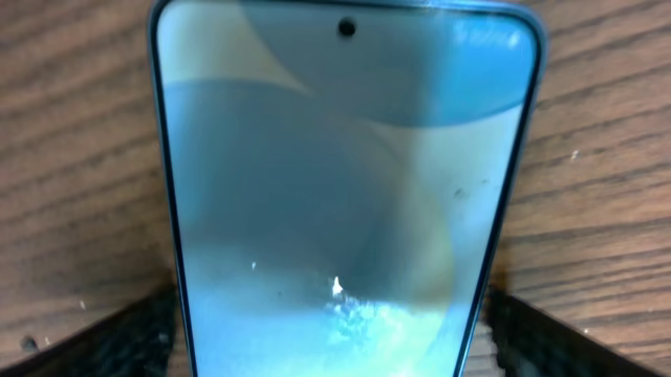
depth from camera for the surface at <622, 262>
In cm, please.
8.9 cm
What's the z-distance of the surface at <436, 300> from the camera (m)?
0.081 m
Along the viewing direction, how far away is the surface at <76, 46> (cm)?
7.1 cm
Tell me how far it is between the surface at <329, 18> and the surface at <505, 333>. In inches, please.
3.3 in
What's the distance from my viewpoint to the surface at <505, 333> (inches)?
3.4 in
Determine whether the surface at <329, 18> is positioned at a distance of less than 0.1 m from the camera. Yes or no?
yes
